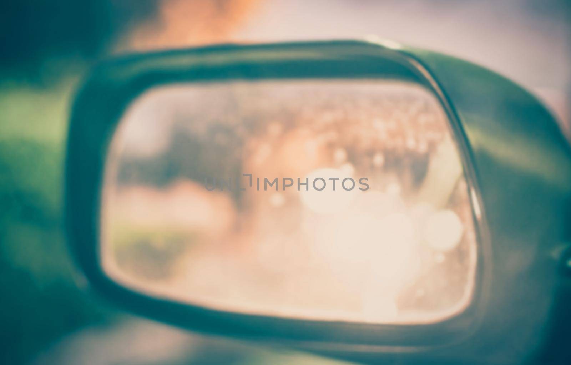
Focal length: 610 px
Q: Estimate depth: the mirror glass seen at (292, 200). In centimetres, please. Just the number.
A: 28.6
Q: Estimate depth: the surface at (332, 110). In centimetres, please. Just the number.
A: 26.6
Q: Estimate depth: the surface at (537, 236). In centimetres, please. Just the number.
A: 19.8
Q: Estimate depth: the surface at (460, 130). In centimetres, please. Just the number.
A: 19.7
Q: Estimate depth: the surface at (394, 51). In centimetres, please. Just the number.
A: 21.5
